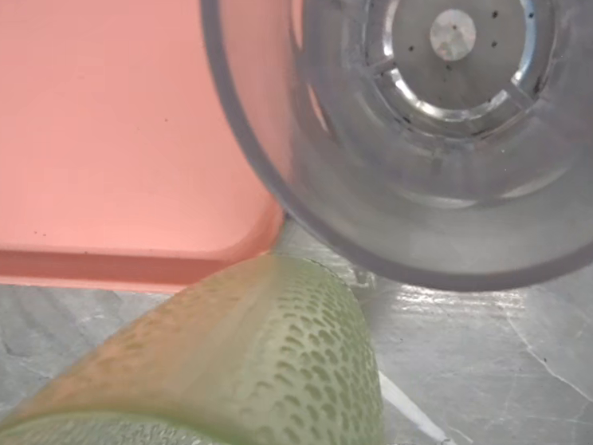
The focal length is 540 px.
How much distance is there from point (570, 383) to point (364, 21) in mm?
136

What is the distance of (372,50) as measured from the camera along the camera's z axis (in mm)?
169

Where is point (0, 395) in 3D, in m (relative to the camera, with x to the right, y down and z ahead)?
(-0.118, 0.067, 0.241)

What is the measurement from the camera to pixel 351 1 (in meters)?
0.167

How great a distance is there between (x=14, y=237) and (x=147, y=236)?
0.050 metres

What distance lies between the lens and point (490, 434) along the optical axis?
19.1 cm

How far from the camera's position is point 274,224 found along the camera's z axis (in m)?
0.187

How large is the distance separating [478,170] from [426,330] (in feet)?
0.187

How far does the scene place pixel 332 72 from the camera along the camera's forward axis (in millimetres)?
174

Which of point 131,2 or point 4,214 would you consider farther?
point 4,214

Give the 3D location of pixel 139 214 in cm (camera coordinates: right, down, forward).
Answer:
(-5.3, -0.2, 20.2)

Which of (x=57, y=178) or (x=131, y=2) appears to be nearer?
(x=131, y=2)

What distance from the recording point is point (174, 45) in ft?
0.599

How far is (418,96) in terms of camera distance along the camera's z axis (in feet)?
0.553

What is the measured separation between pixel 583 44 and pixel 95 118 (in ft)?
0.521

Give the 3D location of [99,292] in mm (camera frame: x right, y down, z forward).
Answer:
(-71, 25, 216)

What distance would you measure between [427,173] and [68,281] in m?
0.129

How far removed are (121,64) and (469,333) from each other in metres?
0.144

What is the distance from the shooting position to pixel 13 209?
0.214m

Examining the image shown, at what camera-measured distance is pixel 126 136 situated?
0.195 metres
